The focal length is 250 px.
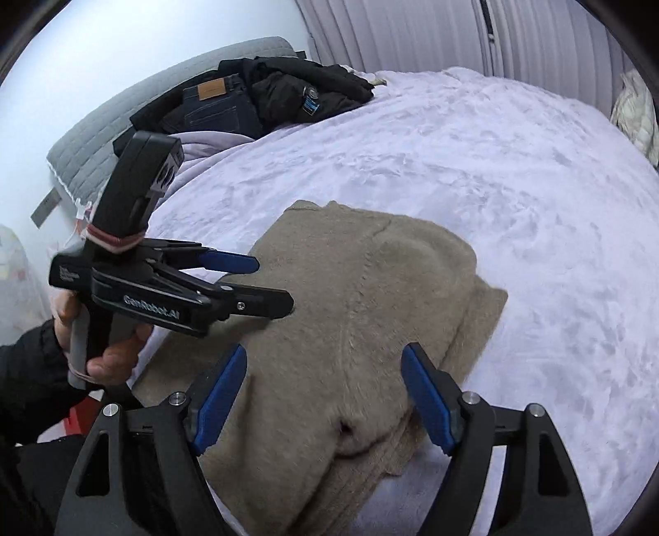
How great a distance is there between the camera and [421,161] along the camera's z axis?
336 millimetres

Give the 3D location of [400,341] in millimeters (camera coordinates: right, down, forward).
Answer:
(45, 34, 139)

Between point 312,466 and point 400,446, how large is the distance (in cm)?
4.7

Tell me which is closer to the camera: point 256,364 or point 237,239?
point 256,364

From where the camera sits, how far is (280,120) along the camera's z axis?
0.65 meters

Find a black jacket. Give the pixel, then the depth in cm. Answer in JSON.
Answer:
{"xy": [304, 94], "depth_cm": 56.5}

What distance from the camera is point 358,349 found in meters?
0.14

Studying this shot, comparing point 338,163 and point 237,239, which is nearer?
point 237,239

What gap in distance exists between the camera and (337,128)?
1.726 feet

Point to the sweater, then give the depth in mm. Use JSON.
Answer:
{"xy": [362, 288], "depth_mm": 167}

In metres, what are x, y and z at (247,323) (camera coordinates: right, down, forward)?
(-0.054, 0.030, 0.175)

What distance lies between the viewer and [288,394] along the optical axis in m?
0.13

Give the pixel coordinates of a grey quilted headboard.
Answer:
(124, 119)

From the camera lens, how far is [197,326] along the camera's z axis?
0.407 feet

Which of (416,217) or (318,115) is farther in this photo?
(318,115)

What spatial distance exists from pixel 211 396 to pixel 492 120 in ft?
2.20

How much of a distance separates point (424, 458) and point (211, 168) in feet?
2.41

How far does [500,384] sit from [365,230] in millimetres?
162

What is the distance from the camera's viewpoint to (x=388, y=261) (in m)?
0.17

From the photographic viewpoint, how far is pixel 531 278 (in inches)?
6.49
